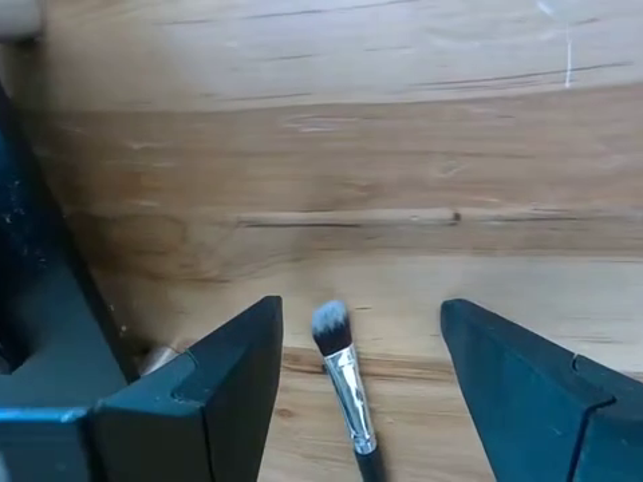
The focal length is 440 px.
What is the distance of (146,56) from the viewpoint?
8.8 cm

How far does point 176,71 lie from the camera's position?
3.46 inches

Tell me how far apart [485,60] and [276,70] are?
0.037 m

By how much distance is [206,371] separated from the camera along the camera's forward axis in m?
0.066

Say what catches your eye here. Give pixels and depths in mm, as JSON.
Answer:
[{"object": "loose brush", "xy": [347, 388], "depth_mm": 117}]

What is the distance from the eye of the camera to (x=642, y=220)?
7.8cm

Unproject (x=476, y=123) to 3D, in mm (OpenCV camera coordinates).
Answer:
(28, -21, 77)

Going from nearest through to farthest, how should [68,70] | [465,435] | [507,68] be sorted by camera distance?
1. [507,68]
2. [68,70]
3. [465,435]

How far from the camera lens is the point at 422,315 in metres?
0.103

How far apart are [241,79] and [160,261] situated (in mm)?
56

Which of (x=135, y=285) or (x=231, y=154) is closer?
(x=231, y=154)

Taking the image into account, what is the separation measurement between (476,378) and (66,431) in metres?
0.078

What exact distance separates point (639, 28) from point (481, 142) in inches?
1.09

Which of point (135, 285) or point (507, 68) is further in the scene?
point (135, 285)

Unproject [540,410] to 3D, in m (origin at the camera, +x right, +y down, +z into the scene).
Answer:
(0.036, 0.027, 0.068)

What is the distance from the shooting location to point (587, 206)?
0.259 ft

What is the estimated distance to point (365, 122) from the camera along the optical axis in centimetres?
8.3

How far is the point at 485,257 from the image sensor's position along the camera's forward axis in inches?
3.55
